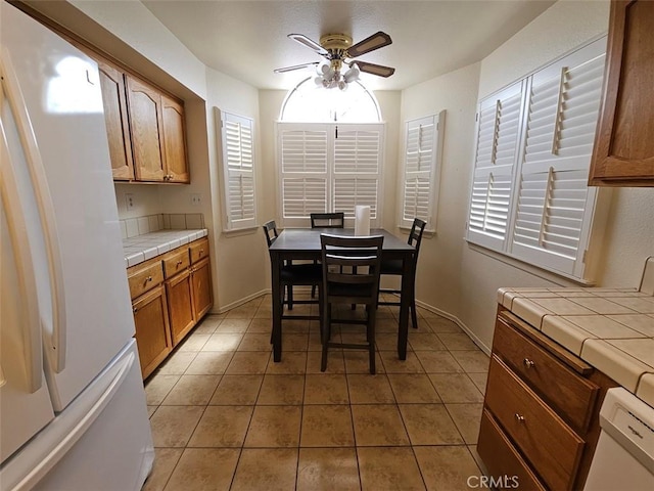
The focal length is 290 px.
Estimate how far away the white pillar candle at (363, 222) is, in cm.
258.2
